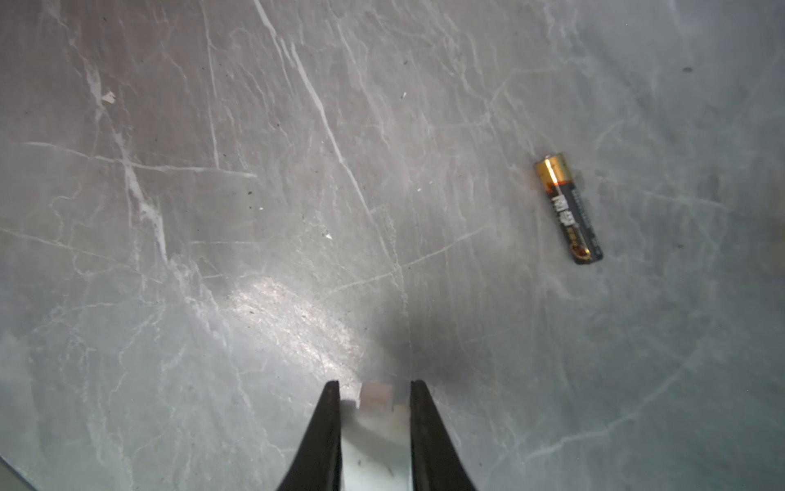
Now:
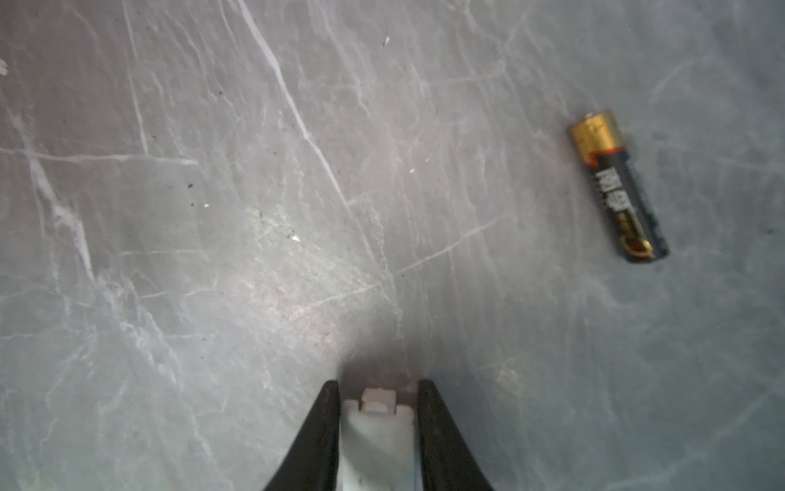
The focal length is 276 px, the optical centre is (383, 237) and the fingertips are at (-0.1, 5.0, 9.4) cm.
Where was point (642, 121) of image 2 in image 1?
[588, 162]
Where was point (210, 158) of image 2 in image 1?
[267, 173]
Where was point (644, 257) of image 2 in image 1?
[586, 260]
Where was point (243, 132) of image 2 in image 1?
[293, 155]
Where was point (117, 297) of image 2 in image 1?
[185, 276]
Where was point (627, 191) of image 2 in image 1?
[572, 212]
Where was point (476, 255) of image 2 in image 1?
[465, 254]
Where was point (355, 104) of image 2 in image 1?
[379, 139]
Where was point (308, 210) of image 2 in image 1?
[339, 216]
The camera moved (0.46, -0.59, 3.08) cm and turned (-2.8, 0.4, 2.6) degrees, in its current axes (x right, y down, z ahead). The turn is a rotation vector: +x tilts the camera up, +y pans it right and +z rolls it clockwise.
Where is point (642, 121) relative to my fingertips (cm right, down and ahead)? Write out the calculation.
Same point in image 1: (588, 162)
Lens distortion: small
With the camera's turn undone = (588, 162) rotated by (2.8, -0.4, -2.6) degrees = (584, 138)
Parallax in x = 584 − 642 = -58 px
Pixels from centre = 584 − 383 = 201 px
Depth = (focal length × move right − pixels from centre × move ahead) ÷ parallax = (276 × 0.46 − 201 × 3.08) ÷ (-58) = (126.96 − 619.08) ÷ (-58) = -492.12 ÷ (-58) = 8.5 cm
Right of the camera ≈ 8.0 cm
Down from the camera ≈ -3.3 cm
Offset = (right, down, depth) − fingertips = (8.0, -3.3, 8.5) − (-0.1, 5.0, 9.4) = (8.1, -8.3, -0.9) cm
Is that point where the fingertips would close? no
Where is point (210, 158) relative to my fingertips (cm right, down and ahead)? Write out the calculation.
Same point in image 1: (267, 173)
Lens distortion: small
With the camera's turn undone = (267, 173) rotated by (2.8, -0.4, -2.6) degrees = (260, 164)
Parallax in x = 260 − 210 = 50 px
Pixels from centre = 260 − 383 = -123 px
Depth = (focal length × move right − pixels from centre × move ahead) ÷ parallax = (276 × 0.46 − (-123) × 3.08) ÷ 50 = (126.96 − (-378.84)) ÷ 50 = 505.8 ÷ 50 = 10.1 cm
Right of the camera ≈ -6.3 cm
Down from the camera ≈ -2.7 cm
Offset = (right, down, depth) − fingertips = (-6.3, -2.7, 10.1) − (-0.1, 5.0, 9.4) = (-6.2, -7.7, 0.7) cm
Is that point where the fingertips would close? no
